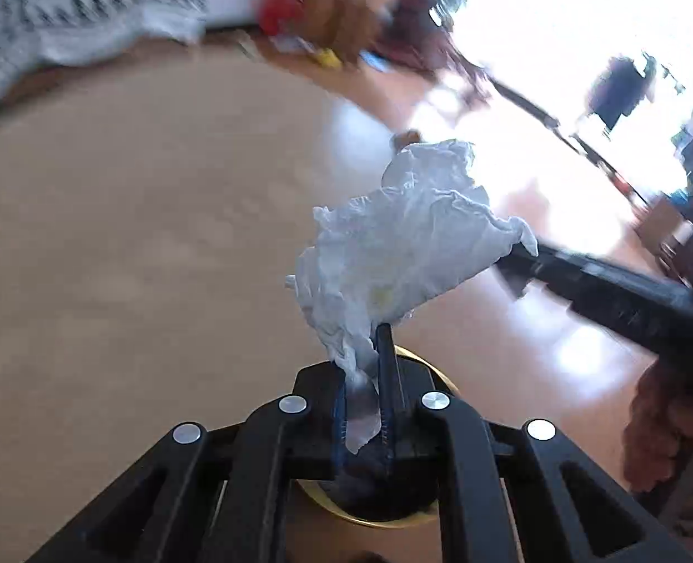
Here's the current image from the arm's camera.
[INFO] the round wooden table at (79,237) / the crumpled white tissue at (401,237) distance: 9.8 inches
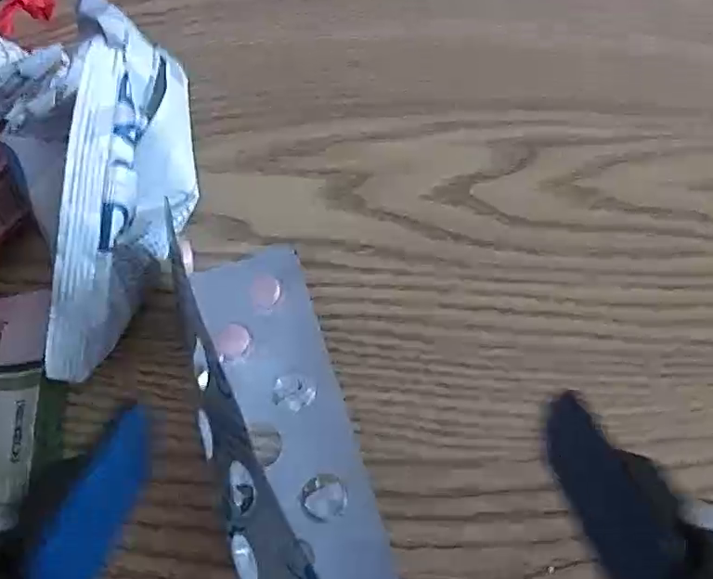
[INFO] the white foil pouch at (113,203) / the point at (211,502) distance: 3.1 inches
